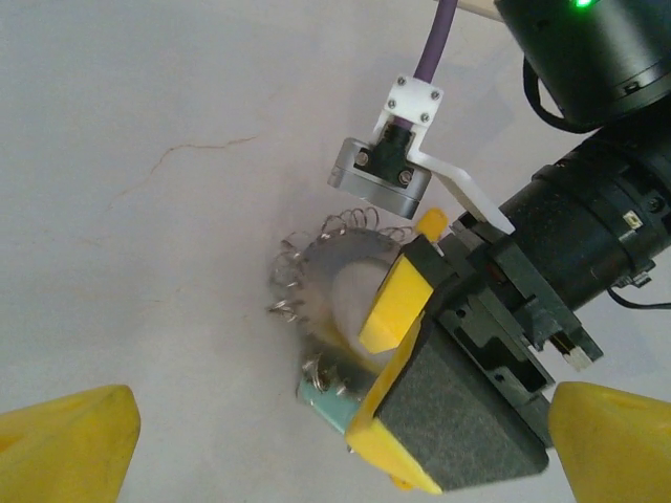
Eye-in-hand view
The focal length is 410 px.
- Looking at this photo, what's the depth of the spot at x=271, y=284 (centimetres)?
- 27.3 centimetres
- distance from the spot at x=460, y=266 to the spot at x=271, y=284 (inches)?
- 6.0 inches
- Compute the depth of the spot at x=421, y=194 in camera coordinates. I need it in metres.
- 0.173 metres
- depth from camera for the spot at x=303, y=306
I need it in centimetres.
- 27.6 centimetres
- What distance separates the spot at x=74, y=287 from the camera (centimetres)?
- 21.8 centimetres
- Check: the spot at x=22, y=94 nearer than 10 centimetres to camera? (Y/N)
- N
